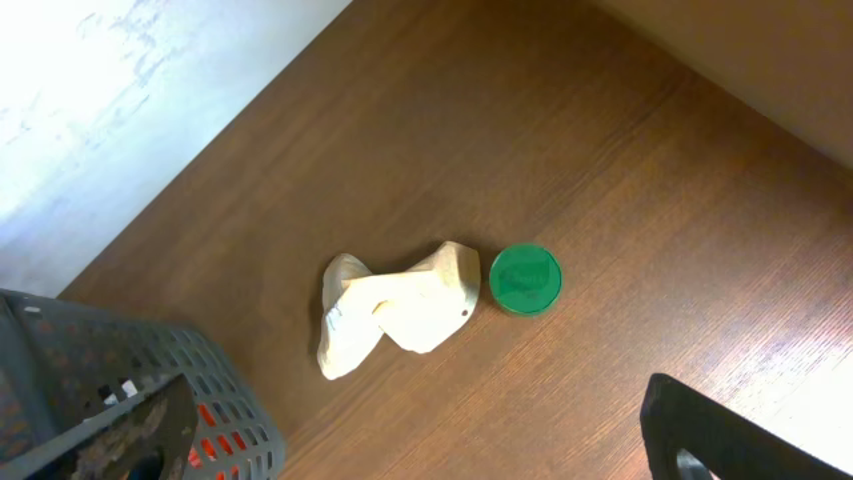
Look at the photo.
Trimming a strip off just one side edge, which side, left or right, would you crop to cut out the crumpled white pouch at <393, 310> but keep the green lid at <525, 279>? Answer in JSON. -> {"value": "left"}
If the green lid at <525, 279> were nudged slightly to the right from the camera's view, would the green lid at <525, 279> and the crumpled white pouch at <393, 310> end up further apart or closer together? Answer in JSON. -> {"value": "further apart"}
